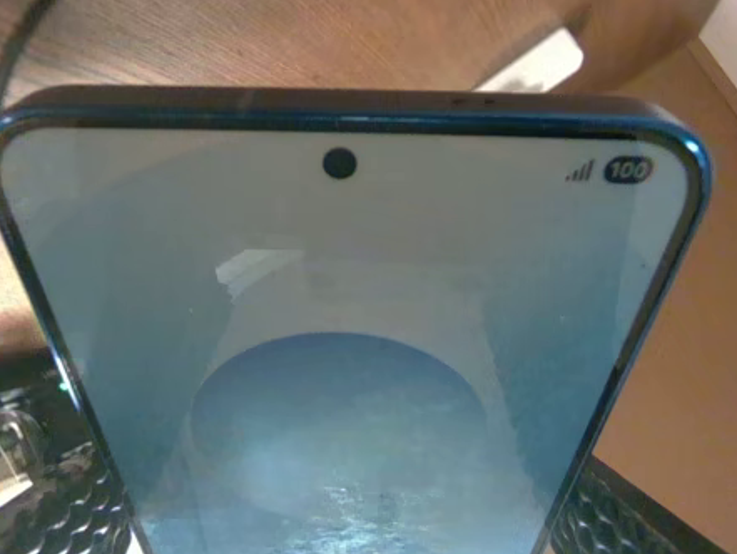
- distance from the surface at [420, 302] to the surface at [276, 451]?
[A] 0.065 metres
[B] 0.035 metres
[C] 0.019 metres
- B
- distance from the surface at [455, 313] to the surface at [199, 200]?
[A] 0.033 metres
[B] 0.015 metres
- A
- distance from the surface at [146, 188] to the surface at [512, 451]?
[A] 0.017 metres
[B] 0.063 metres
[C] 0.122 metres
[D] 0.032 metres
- B
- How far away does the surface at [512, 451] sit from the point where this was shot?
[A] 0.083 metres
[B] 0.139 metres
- A
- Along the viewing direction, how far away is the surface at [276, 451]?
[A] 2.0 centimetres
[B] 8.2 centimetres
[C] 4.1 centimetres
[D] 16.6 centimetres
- B
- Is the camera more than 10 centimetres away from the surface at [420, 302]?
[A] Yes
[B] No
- B
